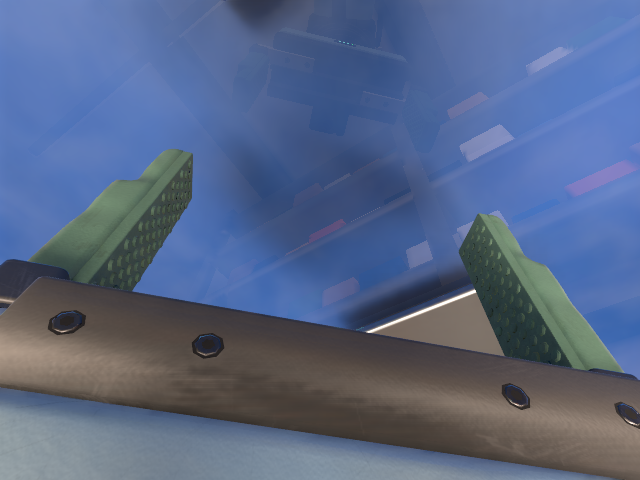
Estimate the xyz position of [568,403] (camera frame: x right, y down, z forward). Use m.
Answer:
(0.042, 0.027, 0.064)

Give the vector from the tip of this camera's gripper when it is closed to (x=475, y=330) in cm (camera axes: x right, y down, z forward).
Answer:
(9.8, 7.4, 10.5)

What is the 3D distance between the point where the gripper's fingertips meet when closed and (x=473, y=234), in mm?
56

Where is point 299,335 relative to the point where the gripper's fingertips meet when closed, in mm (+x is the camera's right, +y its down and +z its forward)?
(-9, 30, -88)

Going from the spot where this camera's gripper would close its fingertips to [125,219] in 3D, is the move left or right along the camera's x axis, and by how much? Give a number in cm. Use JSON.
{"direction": "left", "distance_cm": 5.7}

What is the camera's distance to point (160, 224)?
11.8 cm

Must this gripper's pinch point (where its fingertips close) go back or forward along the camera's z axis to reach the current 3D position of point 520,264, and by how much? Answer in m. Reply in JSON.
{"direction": "back", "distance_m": 0.028}

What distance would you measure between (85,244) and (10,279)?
18 mm

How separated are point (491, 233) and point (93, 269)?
12.4cm

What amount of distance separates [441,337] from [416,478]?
0.748 ft

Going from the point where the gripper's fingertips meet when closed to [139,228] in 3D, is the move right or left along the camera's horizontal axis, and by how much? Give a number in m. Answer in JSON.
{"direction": "left", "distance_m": 0.054}

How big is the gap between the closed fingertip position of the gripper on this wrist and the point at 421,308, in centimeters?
12.9

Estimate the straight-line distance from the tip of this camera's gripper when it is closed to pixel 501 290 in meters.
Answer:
0.07

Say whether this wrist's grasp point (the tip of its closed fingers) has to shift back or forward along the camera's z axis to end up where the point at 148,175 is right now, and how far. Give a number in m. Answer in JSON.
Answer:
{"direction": "back", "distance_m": 0.031}

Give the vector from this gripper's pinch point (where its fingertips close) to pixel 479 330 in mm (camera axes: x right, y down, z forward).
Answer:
(100, 74, 105)

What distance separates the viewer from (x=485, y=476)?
5.1cm

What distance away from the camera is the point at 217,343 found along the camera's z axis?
0.194ft

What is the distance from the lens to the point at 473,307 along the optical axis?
9.64 inches

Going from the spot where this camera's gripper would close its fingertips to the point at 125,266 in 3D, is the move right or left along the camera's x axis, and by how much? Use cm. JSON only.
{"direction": "left", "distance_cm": 5.6}
